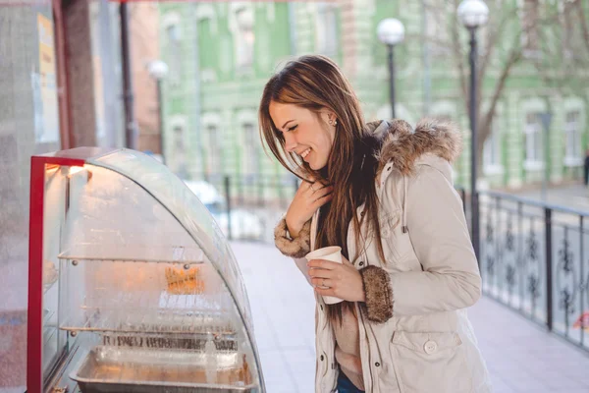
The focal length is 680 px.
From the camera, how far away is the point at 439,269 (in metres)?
1.94

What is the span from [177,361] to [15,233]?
1023 millimetres

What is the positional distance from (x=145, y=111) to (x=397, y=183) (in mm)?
27028

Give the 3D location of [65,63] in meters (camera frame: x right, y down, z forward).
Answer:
(-1.89, -1.09, 5.62)

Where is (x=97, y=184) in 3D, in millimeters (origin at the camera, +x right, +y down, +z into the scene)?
(-557, -35, 1933)

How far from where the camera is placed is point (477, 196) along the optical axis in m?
7.75

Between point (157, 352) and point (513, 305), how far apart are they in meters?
6.08

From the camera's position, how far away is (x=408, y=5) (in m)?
21.1

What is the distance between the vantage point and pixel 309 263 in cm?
204

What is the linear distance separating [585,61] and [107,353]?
18.6m

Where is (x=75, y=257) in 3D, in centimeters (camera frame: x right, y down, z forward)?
(-61, 17, 191)

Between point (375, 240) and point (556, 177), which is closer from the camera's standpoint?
point (375, 240)

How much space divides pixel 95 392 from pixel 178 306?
0.33 meters

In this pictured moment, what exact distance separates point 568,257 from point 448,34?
49.6 ft

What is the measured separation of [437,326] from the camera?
2.01m

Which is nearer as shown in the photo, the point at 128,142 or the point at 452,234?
the point at 452,234

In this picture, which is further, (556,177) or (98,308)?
(556,177)

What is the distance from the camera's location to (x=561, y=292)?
21.0ft

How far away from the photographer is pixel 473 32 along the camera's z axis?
8031 mm

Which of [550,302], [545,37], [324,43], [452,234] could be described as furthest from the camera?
[324,43]

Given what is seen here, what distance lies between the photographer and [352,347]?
2158 mm

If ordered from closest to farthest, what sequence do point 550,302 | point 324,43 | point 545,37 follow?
point 550,302 → point 545,37 → point 324,43

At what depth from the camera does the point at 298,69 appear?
82.4 inches
